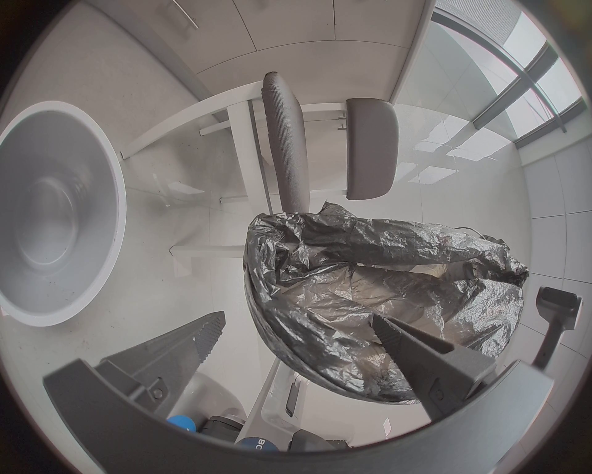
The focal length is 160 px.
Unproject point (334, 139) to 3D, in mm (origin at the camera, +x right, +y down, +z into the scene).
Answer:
(211, -526, 770)

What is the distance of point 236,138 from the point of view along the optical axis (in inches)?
9.29

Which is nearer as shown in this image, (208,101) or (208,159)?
(208,101)

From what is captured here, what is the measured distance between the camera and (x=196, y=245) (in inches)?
22.89

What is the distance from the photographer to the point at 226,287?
78.1cm

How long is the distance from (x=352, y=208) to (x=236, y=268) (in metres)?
0.82

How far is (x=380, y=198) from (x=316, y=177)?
455 mm

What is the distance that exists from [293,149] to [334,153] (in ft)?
2.69

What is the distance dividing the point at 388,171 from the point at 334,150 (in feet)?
1.44

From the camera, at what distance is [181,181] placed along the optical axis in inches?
19.23

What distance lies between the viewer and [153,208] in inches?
15.16

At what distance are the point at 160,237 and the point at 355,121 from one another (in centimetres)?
75.4

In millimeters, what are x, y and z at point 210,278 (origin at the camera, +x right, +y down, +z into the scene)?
(-390, 187, 665)

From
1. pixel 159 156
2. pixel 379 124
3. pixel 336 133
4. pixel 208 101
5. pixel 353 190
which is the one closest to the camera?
pixel 208 101

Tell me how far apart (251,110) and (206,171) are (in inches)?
20.90

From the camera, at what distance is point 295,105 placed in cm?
26.4

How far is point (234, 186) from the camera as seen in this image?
86.3 cm

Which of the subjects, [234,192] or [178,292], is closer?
[178,292]

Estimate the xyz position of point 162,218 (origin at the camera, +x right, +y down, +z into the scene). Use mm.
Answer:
(-430, -61, 422)

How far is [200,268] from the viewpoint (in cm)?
60.4

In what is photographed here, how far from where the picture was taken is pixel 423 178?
2.971 feet

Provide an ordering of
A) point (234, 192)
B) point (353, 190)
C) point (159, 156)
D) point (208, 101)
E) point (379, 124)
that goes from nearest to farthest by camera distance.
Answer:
point (208, 101) < point (159, 156) < point (379, 124) < point (353, 190) < point (234, 192)

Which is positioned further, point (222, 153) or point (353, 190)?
point (222, 153)
